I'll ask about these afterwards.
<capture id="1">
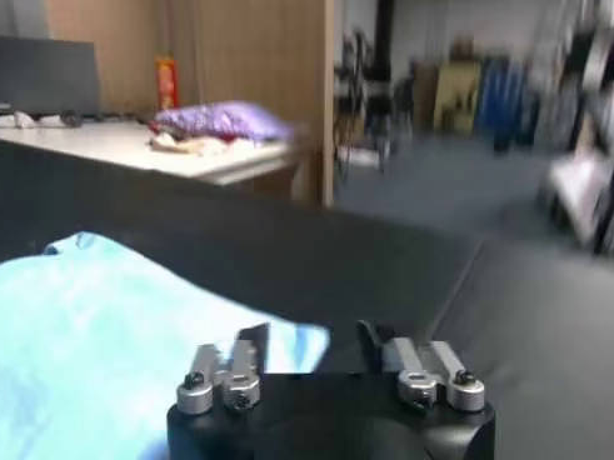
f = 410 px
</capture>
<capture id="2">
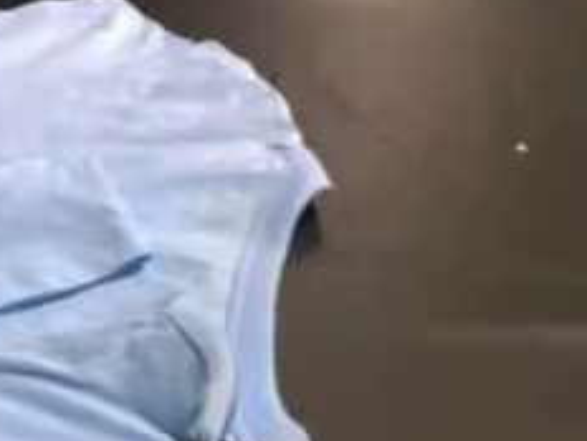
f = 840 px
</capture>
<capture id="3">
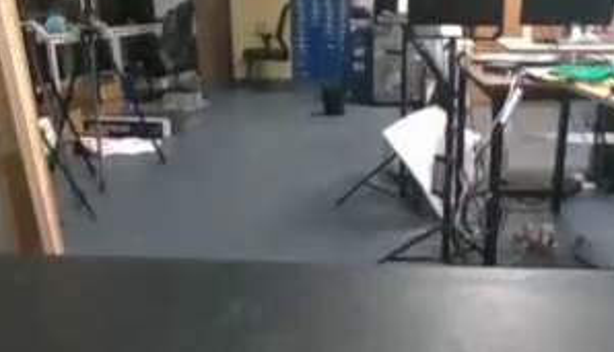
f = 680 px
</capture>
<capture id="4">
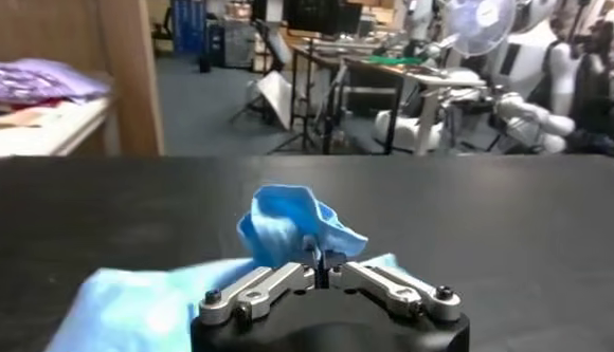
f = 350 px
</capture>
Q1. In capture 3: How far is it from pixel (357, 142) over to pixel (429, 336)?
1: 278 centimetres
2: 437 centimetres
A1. 2

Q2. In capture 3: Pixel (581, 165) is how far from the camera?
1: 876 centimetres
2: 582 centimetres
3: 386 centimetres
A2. 3

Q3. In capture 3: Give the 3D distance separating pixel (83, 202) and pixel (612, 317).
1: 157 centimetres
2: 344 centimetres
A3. 2

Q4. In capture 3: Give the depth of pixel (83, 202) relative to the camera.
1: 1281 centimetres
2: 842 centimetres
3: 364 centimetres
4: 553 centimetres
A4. 3

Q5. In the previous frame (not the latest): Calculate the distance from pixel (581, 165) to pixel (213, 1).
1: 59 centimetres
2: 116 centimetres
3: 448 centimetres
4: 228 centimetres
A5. 3

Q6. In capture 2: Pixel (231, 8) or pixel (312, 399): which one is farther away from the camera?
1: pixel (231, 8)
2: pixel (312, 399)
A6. 1

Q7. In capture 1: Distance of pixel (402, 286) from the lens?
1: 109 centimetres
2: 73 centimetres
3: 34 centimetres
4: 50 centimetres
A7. 3

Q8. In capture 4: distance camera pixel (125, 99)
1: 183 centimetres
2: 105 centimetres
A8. 2

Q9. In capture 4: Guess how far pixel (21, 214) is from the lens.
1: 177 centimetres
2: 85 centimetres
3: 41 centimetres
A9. 3

